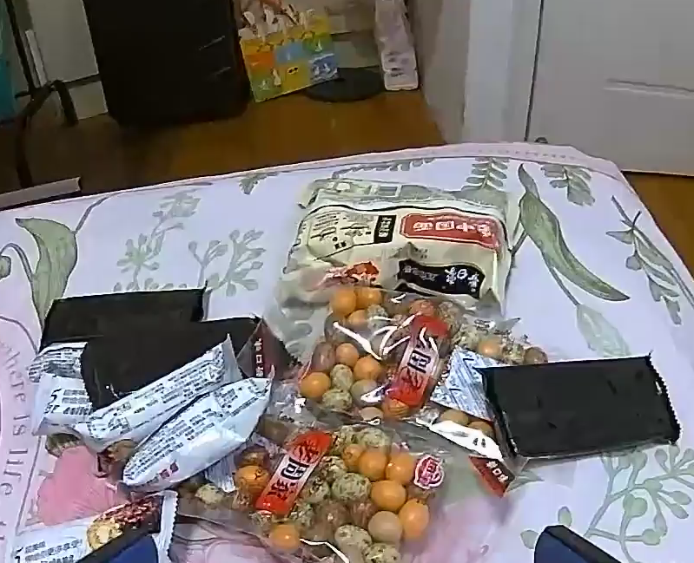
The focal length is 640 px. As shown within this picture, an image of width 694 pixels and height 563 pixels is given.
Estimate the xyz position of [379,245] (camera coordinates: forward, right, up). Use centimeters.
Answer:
(42.1, 2.1, 2.3)

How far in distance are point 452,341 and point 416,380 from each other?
0.04m

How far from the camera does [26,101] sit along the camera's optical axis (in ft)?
5.29

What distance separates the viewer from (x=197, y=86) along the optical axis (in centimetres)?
165.9

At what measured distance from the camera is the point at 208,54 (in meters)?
1.61

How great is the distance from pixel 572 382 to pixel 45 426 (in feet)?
1.03

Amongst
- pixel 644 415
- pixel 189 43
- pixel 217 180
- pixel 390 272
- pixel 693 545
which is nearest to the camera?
pixel 693 545

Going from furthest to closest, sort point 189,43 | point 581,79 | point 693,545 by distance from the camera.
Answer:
point 189,43 > point 581,79 > point 693,545

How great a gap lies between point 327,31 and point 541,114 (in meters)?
0.72

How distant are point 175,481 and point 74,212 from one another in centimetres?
38.0

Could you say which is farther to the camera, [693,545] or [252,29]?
[252,29]

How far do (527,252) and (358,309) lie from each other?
15.5 cm

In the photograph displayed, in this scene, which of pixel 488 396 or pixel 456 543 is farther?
pixel 488 396

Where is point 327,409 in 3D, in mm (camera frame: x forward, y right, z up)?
(363, -11, -73)

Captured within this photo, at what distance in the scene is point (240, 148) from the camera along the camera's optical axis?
160.3cm

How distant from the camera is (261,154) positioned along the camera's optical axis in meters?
1.57

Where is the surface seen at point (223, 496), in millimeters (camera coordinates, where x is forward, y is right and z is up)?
(323, -65, -112)

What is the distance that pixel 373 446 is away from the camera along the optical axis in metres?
0.34

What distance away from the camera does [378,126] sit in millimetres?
1668

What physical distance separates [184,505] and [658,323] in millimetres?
340

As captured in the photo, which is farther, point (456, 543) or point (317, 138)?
point (317, 138)

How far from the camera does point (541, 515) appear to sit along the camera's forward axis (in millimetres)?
314

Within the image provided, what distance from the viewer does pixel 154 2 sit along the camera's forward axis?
147.5cm
